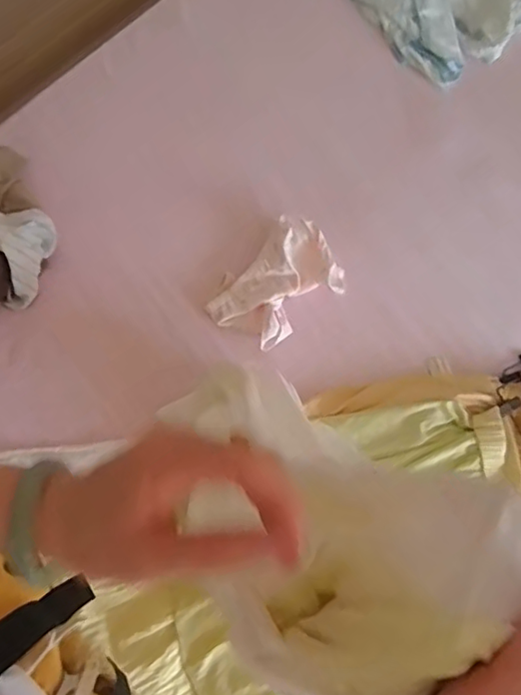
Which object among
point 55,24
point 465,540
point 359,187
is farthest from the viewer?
point 55,24

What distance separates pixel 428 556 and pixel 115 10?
5.459 feet

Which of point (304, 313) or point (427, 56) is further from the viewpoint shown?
point (427, 56)

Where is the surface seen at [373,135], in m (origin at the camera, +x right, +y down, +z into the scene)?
(0.186, -0.356, 1.015)

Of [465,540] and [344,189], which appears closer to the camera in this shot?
[465,540]

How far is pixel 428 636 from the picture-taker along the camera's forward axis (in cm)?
23.0

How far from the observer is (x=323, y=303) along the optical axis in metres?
0.94

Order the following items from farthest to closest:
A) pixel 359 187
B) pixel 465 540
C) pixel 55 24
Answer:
pixel 55 24
pixel 359 187
pixel 465 540

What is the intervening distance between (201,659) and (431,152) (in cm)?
86.5

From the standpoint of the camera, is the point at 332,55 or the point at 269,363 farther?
the point at 332,55

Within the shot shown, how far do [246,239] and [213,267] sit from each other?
70mm

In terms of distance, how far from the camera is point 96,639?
74.4 centimetres

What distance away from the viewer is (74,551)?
261mm

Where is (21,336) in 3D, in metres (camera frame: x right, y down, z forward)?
(-0.370, -0.017, 0.867)

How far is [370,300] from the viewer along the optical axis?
0.96 metres

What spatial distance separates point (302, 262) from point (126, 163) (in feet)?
1.14

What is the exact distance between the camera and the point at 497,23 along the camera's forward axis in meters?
1.09

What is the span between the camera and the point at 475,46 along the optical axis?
1.09 meters

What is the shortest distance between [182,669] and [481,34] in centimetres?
114.9

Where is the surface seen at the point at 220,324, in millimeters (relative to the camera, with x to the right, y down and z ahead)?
(-66, -35, 908)

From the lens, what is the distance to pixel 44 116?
38.60 inches

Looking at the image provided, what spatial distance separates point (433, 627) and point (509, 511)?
0.06 meters

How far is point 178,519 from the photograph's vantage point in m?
0.25
